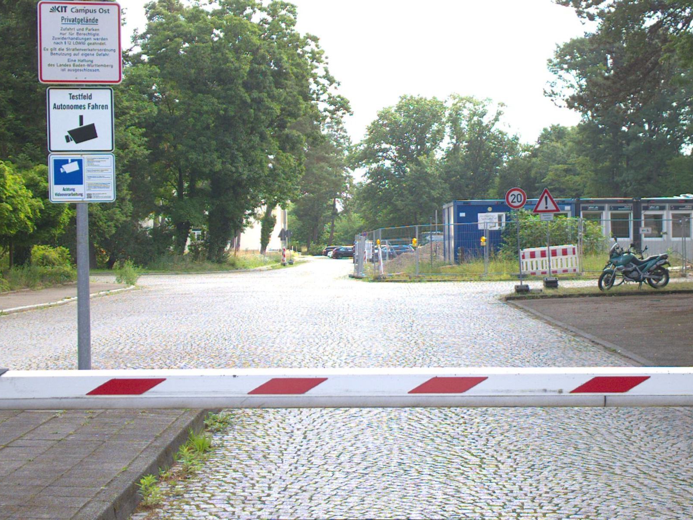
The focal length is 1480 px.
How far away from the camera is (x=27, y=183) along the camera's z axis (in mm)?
45389

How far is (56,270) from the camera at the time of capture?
184 feet

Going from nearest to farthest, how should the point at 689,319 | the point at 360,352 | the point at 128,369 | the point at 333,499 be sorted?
the point at 333,499, the point at 128,369, the point at 360,352, the point at 689,319

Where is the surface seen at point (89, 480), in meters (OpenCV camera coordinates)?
(-1.49, 1.27, 8.64)

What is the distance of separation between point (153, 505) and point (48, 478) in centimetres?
72

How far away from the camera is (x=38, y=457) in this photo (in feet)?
31.2

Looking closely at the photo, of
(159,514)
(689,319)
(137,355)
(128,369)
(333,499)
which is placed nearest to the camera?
(159,514)

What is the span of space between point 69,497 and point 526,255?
4936 centimetres

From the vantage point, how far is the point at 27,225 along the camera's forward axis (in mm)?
45951

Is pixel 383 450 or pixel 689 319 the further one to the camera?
pixel 689 319

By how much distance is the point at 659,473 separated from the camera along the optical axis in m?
10.5

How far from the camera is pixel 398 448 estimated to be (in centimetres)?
1143

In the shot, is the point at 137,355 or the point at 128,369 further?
the point at 137,355

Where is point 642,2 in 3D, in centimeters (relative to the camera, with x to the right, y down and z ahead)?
(917, -792, 4586)

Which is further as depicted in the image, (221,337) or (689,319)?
(689,319)

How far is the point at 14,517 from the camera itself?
7.55 m

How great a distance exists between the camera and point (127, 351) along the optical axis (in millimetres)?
20318

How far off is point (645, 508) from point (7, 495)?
3.74 meters

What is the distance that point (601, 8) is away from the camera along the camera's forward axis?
45.3m

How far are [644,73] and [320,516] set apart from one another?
122 feet

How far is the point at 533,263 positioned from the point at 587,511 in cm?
4384

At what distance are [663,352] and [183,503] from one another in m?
14.1

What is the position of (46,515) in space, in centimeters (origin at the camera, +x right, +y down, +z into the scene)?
(-152, 129, 754)
